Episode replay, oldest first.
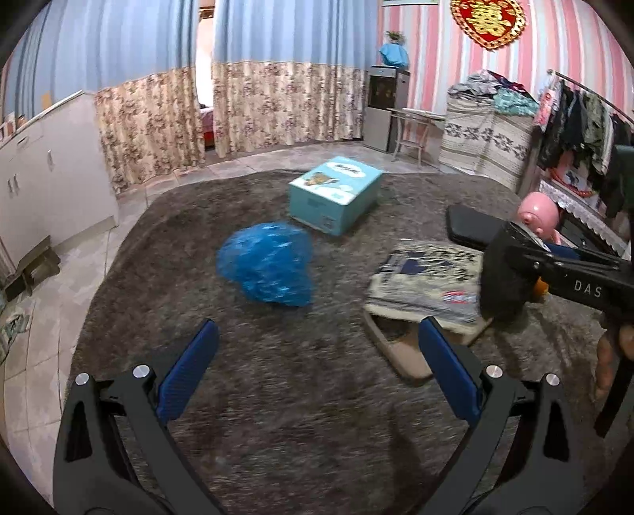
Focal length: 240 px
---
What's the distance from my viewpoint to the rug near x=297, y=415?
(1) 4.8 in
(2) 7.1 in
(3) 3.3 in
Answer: 1
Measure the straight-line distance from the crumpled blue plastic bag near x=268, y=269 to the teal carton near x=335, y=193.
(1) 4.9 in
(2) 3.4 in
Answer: 1
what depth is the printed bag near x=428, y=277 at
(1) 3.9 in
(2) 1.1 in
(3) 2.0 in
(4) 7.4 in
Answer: 4
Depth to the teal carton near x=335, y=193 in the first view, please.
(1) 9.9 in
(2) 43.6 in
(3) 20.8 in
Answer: 1
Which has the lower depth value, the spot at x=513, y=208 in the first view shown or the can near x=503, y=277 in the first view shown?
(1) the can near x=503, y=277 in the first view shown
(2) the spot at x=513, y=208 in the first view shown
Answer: 1
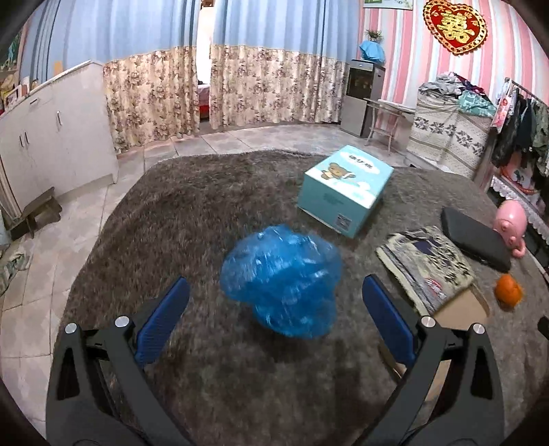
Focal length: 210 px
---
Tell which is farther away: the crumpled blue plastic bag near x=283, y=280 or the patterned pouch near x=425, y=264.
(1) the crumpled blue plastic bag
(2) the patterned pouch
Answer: 2
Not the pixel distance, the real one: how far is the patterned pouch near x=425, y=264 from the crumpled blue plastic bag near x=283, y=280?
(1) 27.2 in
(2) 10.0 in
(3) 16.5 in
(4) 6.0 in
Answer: 4
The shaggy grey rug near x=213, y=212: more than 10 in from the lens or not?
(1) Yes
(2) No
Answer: 2
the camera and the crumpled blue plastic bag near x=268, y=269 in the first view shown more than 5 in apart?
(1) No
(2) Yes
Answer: 2
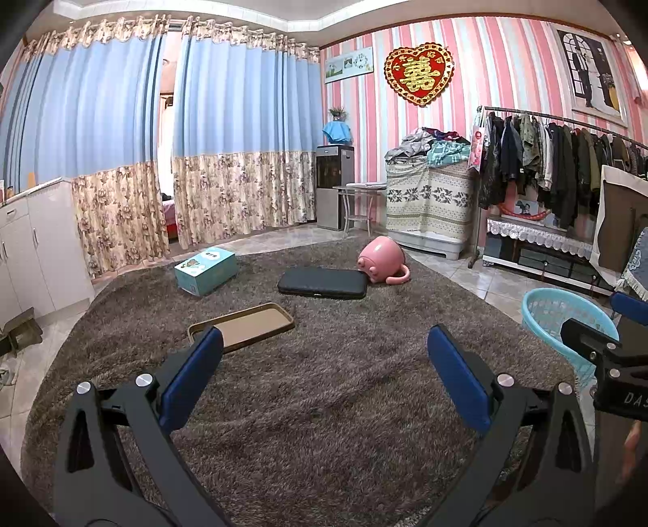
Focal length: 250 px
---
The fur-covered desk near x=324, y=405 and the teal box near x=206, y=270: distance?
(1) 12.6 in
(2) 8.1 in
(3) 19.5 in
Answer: 1
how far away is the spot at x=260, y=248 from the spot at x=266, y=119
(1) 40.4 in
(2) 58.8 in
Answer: 2
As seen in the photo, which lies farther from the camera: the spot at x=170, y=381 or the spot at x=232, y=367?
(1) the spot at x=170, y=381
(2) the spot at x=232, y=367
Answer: 2
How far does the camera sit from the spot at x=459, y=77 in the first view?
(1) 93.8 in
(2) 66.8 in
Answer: 2
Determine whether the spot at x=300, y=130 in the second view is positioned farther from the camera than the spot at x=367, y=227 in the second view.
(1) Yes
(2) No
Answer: 1
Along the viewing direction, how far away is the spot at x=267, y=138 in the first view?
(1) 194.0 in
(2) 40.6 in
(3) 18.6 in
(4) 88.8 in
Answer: 4
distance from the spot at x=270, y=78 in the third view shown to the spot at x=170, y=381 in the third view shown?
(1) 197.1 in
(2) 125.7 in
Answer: 2
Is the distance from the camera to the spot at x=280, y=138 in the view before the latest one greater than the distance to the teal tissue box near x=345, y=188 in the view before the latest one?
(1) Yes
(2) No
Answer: 1
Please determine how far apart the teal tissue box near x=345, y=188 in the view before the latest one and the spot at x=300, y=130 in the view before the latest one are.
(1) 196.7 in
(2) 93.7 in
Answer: 2
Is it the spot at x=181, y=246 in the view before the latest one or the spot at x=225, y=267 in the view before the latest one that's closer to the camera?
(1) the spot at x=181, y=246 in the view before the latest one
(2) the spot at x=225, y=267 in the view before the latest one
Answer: 2
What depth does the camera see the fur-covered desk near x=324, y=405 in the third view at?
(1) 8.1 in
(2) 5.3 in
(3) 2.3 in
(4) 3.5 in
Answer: 1
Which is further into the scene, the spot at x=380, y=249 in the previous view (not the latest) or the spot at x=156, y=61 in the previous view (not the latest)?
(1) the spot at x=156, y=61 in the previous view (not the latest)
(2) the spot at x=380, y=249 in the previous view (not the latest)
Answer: 1
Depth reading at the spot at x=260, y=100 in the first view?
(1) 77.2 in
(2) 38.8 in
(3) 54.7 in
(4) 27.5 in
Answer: 1
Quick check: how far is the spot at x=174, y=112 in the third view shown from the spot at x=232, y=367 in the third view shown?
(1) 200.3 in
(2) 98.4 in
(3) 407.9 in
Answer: 2
